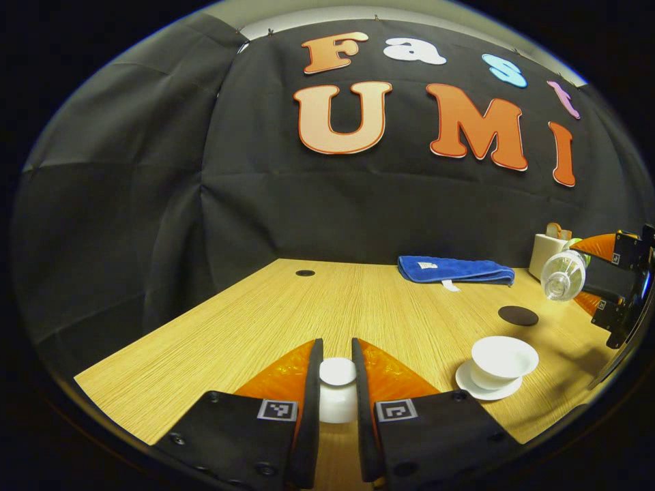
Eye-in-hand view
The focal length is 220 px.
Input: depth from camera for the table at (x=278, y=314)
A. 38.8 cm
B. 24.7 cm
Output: A
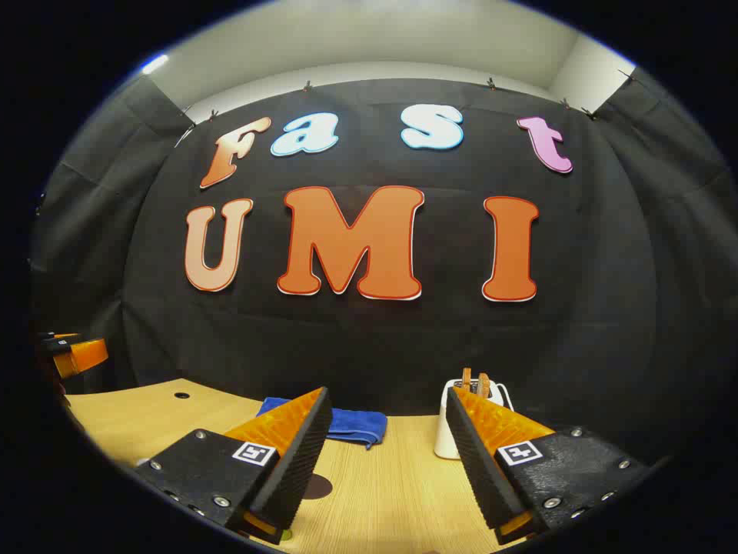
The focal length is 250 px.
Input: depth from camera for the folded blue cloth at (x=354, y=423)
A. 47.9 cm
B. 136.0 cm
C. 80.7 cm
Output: A
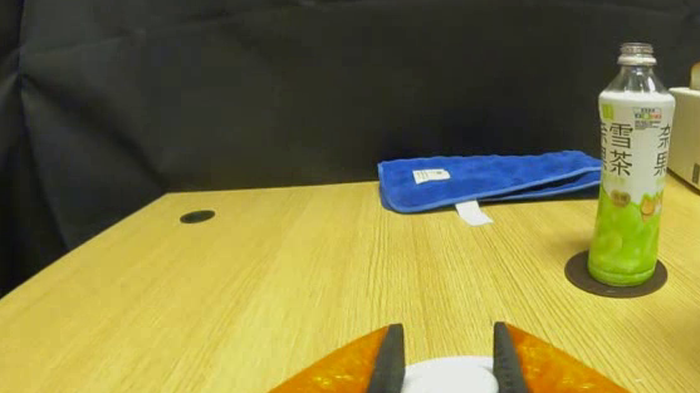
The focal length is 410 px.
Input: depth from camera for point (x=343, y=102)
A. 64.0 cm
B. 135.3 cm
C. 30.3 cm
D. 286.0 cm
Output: A
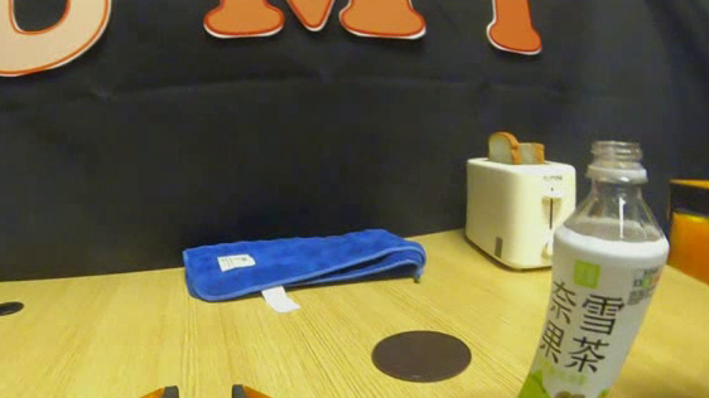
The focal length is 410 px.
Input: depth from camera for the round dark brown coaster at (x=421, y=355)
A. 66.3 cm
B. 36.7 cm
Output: B
